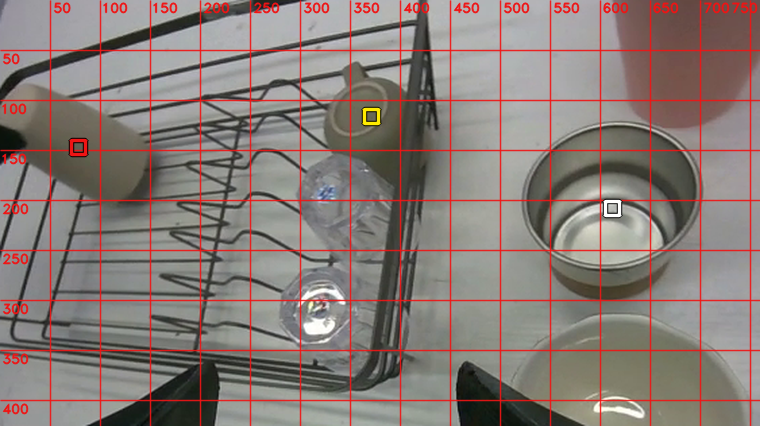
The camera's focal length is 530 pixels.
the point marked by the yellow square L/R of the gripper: Right.
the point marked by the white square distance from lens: 12.6 inches.
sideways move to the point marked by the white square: 6.5 inches right.
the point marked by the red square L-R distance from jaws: 8.5 inches left.
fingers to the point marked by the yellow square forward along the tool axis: 8.1 inches.
